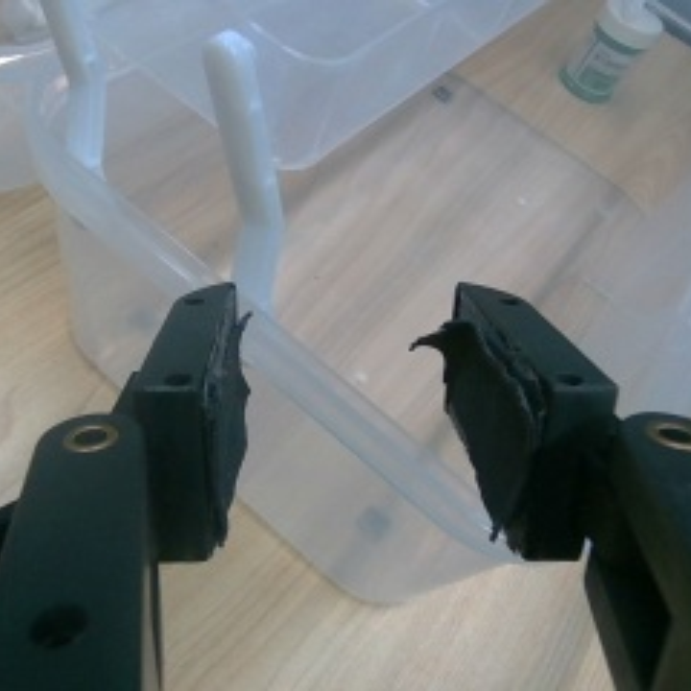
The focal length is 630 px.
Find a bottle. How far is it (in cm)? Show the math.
Location: (626, 33)
Edge pixels: (590, 35), (631, 62)
Apparent span = sqrt((631 - 590)^2 + (62 - 35)^2) = 49 px
Real span ≈ 3.2 cm
Depth = focal length * real span / apparent span = 630 * 3.2 / 49 = 41.1 cm
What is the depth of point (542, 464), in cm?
8.1
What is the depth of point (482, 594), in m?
0.229
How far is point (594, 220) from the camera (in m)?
0.359
